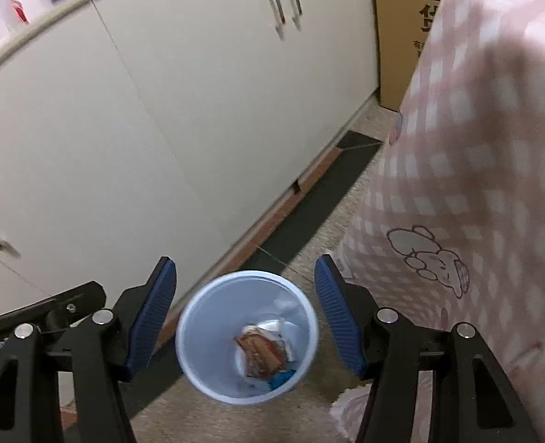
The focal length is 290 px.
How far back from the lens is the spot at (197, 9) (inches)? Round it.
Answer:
Maybe 15 in.
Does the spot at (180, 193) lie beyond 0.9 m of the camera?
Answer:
no
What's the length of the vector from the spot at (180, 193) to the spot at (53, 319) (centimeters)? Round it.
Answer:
I'd say 50 cm.
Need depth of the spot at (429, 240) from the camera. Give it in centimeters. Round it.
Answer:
17 cm from the camera.
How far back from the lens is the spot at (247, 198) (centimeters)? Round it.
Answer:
The camera is 75 cm from the spot at (247, 198).
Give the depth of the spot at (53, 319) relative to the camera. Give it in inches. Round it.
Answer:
4 in, roughly.
